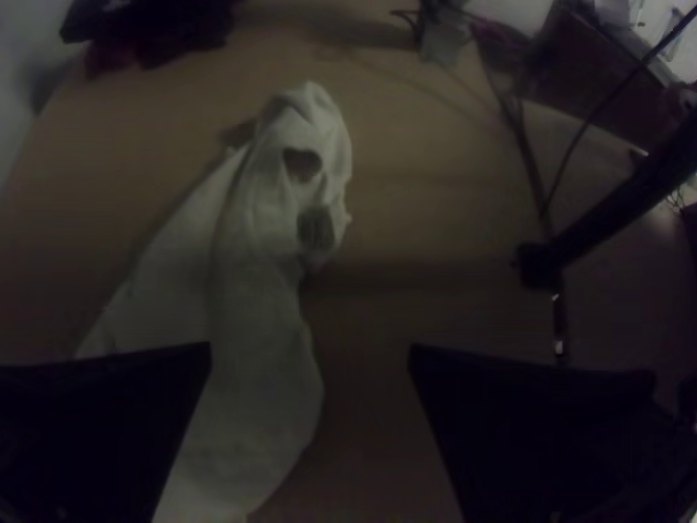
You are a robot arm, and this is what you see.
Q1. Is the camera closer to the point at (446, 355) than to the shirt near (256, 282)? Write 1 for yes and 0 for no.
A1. 1

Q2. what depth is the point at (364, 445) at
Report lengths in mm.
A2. 240 mm

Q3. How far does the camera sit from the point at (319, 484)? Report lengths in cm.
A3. 22.5 cm

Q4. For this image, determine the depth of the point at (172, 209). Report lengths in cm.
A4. 30.1 cm

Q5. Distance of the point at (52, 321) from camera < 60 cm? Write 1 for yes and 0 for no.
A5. 1

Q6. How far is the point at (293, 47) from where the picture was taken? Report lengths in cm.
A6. 40.3 cm

